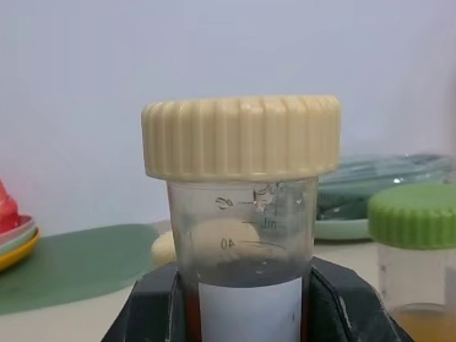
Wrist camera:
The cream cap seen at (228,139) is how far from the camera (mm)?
70 millimeters
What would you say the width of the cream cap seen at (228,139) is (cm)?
1.2 centimeters
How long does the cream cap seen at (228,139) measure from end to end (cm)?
3.1 centimeters
